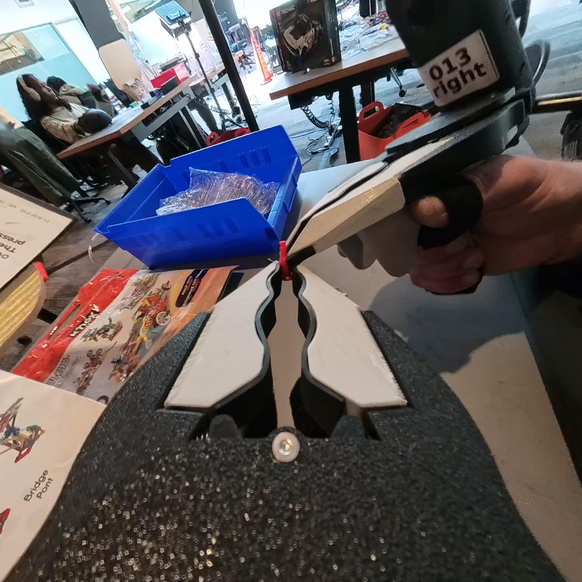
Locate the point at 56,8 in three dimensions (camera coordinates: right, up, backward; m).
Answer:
(-4.186, 5.030, -4.354)

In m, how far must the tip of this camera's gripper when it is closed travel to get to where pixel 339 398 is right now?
0.098

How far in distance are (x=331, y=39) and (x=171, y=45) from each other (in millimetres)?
4563

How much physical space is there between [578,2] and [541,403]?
4.453 metres

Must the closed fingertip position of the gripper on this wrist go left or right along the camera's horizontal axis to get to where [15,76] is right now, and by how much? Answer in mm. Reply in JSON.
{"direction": "left", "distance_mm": 4789}

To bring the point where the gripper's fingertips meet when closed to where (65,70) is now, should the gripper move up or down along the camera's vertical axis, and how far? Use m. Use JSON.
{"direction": "up", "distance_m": 4.023}

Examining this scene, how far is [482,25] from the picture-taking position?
0.128 meters

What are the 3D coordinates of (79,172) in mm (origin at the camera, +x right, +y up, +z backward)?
(-2449, 1369, -2824)

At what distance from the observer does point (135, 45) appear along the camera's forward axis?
4385mm

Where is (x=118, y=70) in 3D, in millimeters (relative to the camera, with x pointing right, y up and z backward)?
(-1301, 1657, -1838)

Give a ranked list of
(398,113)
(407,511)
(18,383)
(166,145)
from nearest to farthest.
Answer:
(407,511) < (18,383) < (398,113) < (166,145)

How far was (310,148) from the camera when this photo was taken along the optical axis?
2.281m

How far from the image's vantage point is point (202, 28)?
230.3 cm

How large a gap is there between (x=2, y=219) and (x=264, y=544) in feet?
0.899

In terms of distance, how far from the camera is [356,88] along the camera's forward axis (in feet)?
8.030

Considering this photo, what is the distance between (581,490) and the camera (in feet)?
0.473

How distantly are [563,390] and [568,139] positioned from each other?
0.329m

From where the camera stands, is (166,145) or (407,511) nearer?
(407,511)

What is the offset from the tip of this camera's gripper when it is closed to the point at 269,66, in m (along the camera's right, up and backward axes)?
(-0.367, 3.736, -3.924)

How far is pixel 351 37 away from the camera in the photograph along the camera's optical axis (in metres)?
1.245

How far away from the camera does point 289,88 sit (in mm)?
1227

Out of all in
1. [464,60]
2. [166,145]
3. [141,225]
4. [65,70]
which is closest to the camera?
[464,60]

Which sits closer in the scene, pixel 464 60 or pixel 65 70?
pixel 464 60

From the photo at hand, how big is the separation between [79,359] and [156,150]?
291.9cm

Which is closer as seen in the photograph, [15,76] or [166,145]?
[166,145]

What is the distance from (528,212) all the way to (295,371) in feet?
0.696

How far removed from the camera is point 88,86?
2739 millimetres
